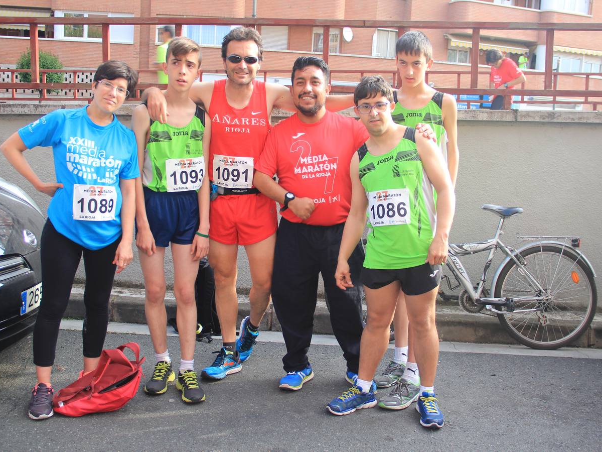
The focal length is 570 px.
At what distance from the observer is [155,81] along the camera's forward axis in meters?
11.3

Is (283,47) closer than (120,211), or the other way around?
(120,211)

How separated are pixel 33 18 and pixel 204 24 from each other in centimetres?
169

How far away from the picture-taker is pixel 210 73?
9827 mm

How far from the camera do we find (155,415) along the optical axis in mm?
3241

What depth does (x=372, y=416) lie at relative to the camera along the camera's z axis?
332cm

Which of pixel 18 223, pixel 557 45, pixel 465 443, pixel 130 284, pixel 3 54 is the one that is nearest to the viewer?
pixel 465 443

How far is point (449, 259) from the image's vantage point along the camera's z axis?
15.6 ft

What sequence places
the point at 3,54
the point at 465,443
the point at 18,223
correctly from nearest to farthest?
the point at 465,443 < the point at 18,223 < the point at 3,54

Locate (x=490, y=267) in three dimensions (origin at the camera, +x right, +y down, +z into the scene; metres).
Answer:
(1.59, 0.35, 4.81)

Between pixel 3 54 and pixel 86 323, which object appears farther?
pixel 3 54

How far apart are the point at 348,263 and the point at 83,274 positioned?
3083 mm

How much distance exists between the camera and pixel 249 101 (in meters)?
3.59

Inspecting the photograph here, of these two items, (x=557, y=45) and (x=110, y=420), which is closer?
(x=110, y=420)

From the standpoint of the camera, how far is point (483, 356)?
174 inches

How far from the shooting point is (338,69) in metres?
23.8

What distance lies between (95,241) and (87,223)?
0.12 metres

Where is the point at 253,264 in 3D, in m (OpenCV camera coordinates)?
(-0.31, 0.25, 3.73)

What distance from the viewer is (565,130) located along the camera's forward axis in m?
5.34

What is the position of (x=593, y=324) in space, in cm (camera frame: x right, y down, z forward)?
(243, 82, 480)

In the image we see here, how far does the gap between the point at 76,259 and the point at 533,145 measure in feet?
13.6

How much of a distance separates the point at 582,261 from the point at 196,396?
326 centimetres

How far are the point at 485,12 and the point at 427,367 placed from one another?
88.0 feet
